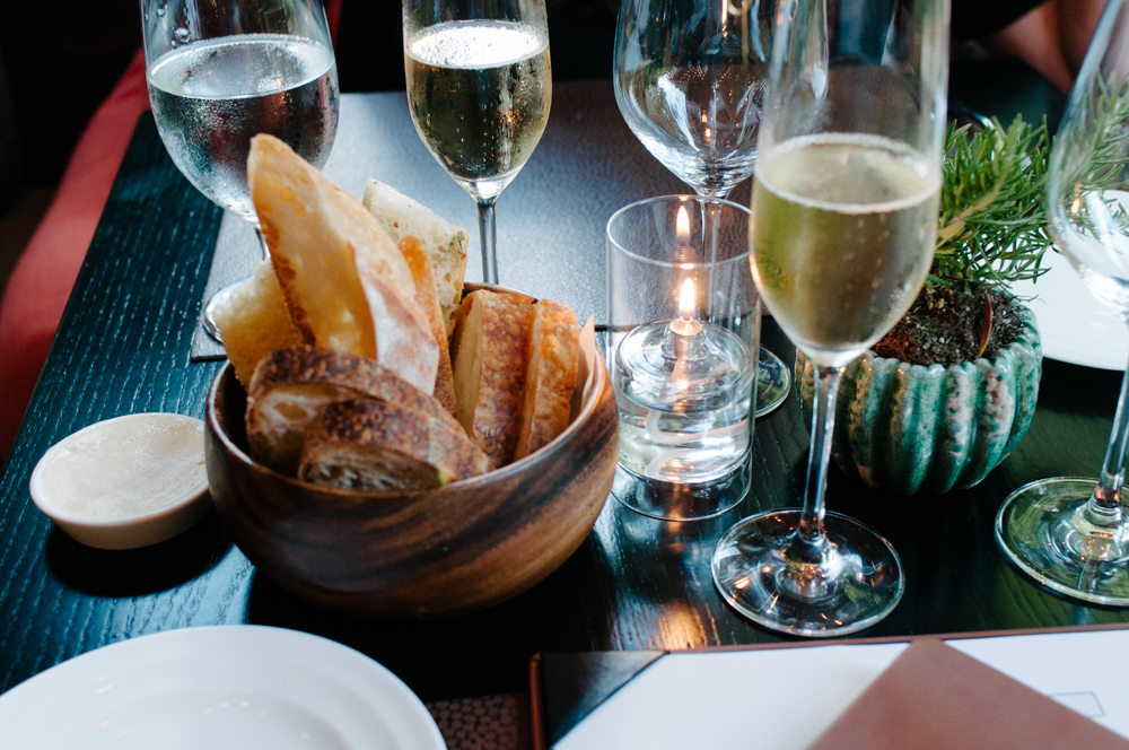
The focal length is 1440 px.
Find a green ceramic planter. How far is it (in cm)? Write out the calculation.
Position in the image: (931, 416)
Edge pixels: (834, 436), (1038, 393)
Apparent size = √((1038 − 834)² + (436 − 393)²) = 208 px
Actual size ≈ 8.4 cm
Depth = focal length × actual size / apparent size = 1440 × 8.4 / 208 = 58.2 cm
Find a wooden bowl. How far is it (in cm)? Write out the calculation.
Position in the image: (412, 524)
Edge pixels: (222, 521), (598, 514)
Apparent size = √((598 − 222)² + (521 − 514)²) = 376 px
Actual size ≈ 13.3 cm
Depth = focal length × actual size / apparent size = 1440 × 13.3 / 376 = 50.9 cm
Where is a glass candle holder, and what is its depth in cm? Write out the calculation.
Position in the image: (682, 354)
Edge pixels: (680, 195), (684, 519)
Apparent size = √((684 − 680)² + (519 − 195)²) = 324 px
Actual size ≈ 14.0 cm
Depth = focal length × actual size / apparent size = 1440 × 14.0 / 324 = 62.2 cm
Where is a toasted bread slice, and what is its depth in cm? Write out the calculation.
Position in the image: (338, 266)
Edge pixels: (252, 139), (426, 390)
Apparent size = √((426 − 252)² + (390 − 139)²) = 305 px
Actual size ≈ 10.8 cm
Depth = focal length × actual size / apparent size = 1440 × 10.8 / 305 = 51.0 cm
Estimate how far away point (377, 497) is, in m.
0.489
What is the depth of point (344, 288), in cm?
51.2
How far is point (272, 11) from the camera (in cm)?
70.0
